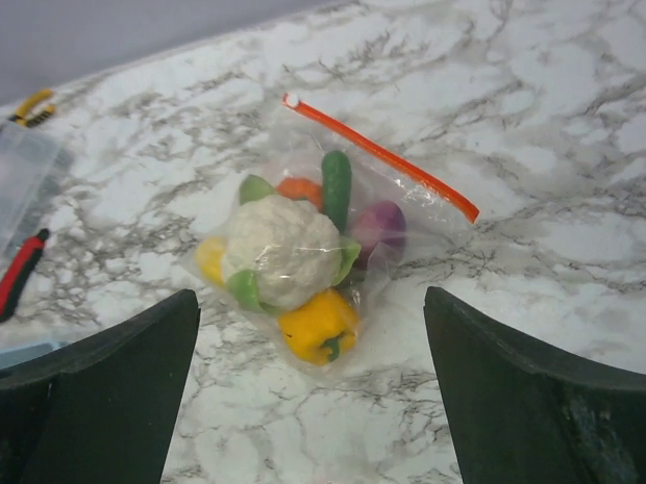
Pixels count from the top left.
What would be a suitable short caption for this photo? A robot gripper above a clear bag of vegetables.
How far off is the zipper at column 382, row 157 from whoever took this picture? roughly 41.5 centimeters
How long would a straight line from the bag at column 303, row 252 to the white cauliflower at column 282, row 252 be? roughly 1.8 centimeters
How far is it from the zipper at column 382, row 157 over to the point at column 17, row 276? roughly 56.8 centimeters
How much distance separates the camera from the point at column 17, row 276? roughly 60.6 centimeters
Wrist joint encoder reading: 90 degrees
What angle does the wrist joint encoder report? The wrist joint encoder reports 90 degrees.
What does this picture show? A clear zip-top bag of colorful vegetables, including a cauliflower and a yellow pepper, lies on a marble-patterned surface between two dark gripper fingers.
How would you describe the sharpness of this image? Slightly soft and blurry
